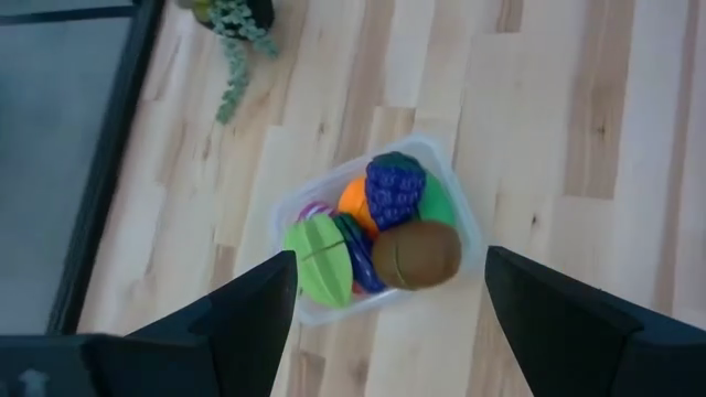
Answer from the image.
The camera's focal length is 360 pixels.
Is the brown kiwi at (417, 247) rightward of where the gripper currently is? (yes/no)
Yes
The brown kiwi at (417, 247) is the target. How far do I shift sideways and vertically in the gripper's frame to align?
3.2 centimeters to the right, 6.0 centimeters down
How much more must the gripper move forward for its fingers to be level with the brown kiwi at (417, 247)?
12.8 centimeters
